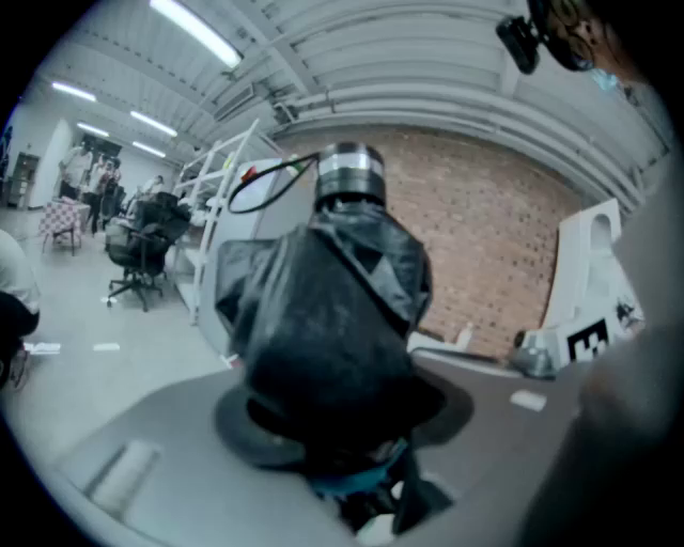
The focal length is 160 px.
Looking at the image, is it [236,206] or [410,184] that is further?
[410,184]

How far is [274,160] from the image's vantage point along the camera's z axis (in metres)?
0.891

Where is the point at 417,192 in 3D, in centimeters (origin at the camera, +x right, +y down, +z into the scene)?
(57.9, -63.3, 112.0)

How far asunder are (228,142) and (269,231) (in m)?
1.316

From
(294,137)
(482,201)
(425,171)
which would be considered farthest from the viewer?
(294,137)

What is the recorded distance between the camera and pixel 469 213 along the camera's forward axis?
96.8 centimetres

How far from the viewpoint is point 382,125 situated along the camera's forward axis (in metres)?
1.267

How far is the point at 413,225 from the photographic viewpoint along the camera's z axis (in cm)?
112.2

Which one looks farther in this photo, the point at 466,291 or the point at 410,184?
the point at 410,184

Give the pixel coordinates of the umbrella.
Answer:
[326, 319]

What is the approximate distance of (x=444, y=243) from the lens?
3.388 feet

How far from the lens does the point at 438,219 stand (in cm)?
105.4

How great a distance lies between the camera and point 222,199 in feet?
3.939

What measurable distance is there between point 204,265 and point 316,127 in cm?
199.5

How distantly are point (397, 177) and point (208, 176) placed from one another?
1.887 meters

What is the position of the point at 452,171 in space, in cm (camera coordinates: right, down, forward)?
(87.5, -82.1, 101.8)

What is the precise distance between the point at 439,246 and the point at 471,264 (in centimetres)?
26.3

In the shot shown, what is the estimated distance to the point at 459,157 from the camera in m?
0.997
